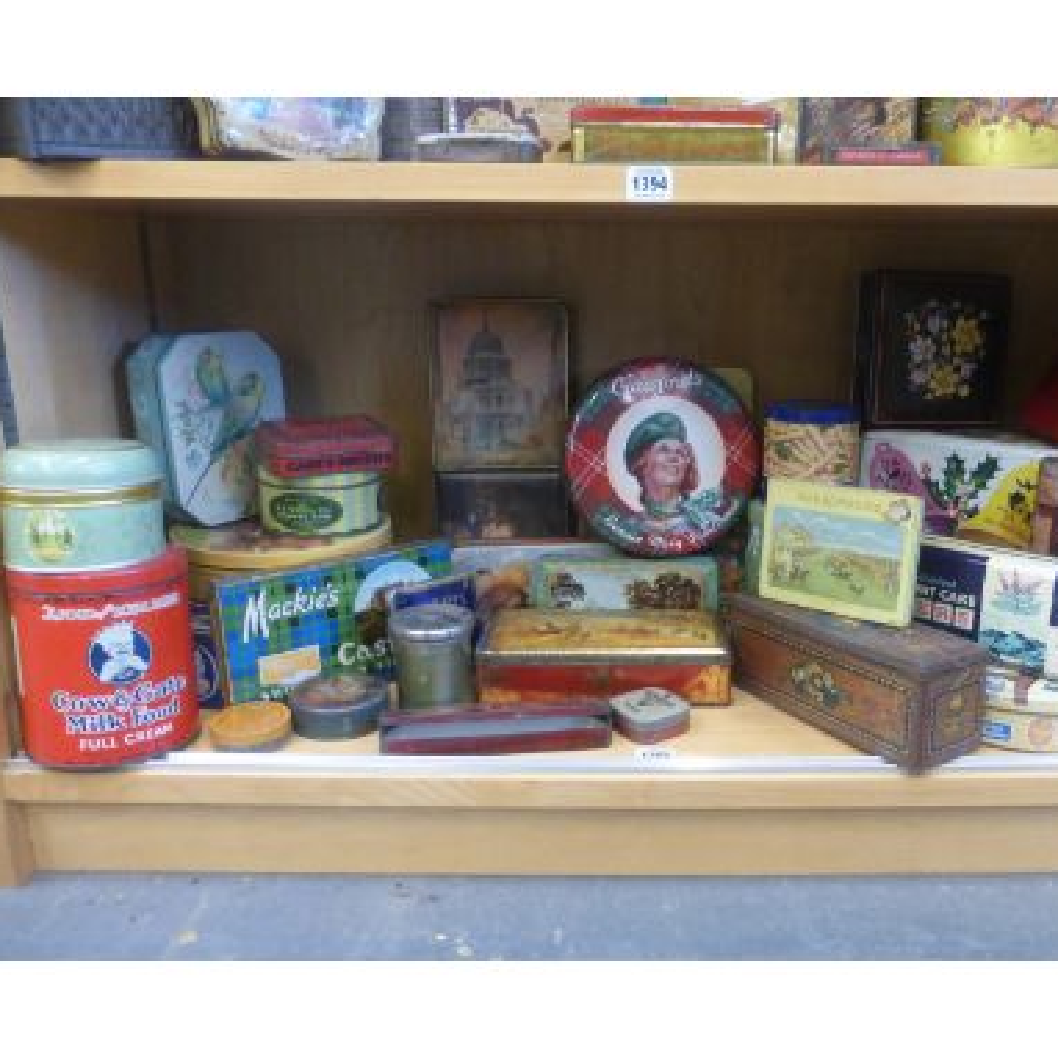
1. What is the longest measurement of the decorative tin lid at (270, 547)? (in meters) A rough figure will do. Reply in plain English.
0.19 meters.
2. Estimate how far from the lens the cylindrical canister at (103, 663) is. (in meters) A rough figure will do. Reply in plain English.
0.98 meters, roughly.
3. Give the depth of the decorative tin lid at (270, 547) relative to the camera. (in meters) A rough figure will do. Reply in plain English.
1.13 meters from the camera.
